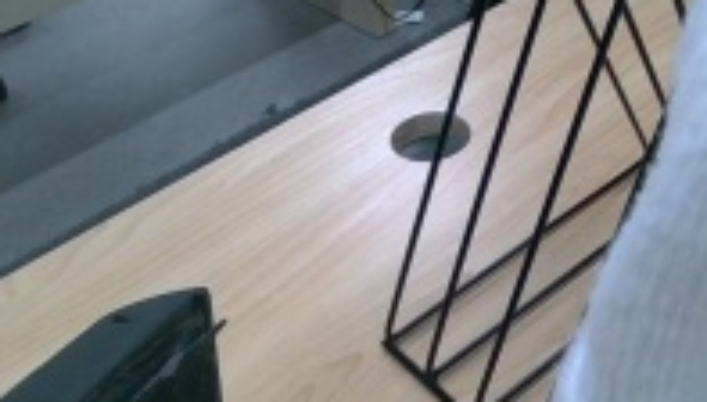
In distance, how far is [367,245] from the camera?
420mm

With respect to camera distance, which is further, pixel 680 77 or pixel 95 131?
pixel 95 131

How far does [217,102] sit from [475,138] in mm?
1248

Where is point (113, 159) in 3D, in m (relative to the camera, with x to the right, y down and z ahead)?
(-0.444, -0.073, 1.576)

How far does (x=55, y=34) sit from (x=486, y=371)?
188.4 cm

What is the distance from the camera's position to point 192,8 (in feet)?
6.502

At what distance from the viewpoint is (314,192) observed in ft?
1.517

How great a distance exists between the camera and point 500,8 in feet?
1.924

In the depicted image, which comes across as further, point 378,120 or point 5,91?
point 5,91

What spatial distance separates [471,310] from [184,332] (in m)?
0.294

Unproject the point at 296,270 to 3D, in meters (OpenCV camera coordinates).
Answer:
(-0.028, 0.037, 0.416)

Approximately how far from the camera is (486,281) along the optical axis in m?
0.384

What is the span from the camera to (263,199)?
1.526 feet

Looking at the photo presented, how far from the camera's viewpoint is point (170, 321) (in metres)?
0.088

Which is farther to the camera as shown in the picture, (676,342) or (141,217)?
(141,217)

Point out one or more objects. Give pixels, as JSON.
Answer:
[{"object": "wire rack", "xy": [525, 170]}]

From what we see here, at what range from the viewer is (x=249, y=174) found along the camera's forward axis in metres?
0.485

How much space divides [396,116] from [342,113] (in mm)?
37
